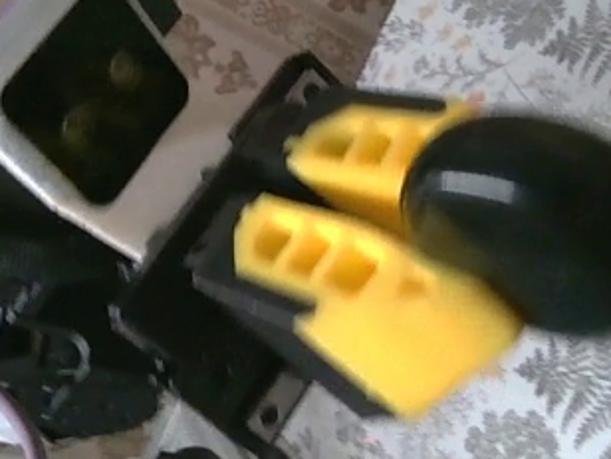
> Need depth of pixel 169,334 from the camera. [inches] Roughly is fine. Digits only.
8
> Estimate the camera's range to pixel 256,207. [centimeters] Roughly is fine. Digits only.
18
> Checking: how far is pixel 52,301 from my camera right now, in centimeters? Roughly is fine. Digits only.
27
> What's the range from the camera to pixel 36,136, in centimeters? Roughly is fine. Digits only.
16
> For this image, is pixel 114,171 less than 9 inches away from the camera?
Yes
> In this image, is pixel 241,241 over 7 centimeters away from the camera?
Yes
